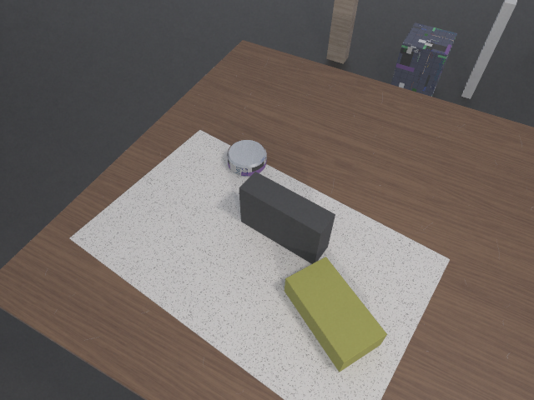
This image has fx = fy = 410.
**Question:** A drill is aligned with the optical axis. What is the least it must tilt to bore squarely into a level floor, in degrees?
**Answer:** 39 deg

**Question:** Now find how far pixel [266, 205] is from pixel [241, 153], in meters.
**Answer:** 0.207 m

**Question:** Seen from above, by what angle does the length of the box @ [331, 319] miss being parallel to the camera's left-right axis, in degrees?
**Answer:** 59 deg

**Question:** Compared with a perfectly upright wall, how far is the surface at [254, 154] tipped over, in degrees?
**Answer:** 90 deg

